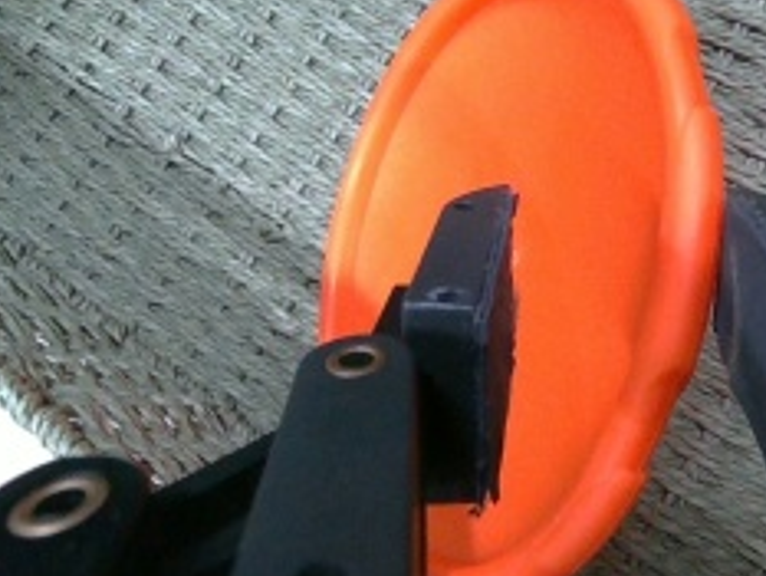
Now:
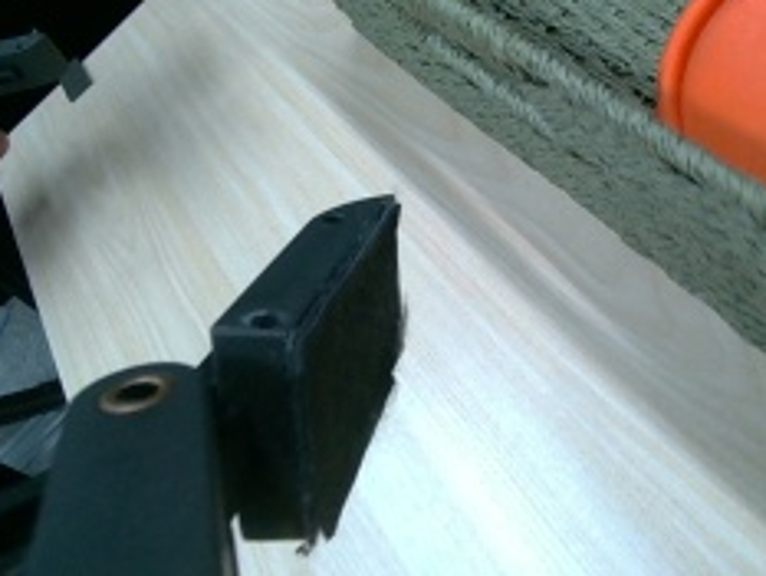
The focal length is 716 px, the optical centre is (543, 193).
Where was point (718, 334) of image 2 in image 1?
out of view
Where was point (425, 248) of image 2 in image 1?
hidden
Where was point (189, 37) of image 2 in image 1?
out of view
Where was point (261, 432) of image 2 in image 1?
on the gripper
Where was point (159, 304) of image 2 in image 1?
out of view
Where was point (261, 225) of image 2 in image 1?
out of view
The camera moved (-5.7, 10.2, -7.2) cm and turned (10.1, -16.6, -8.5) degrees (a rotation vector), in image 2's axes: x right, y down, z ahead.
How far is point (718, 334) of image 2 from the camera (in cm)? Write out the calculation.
In image 1: out of view, so can't triangulate
Depth by eye ≈ 24.8 cm
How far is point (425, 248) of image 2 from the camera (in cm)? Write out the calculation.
In image 1: hidden, so can't triangulate
Depth by eye ≈ 32.0 cm
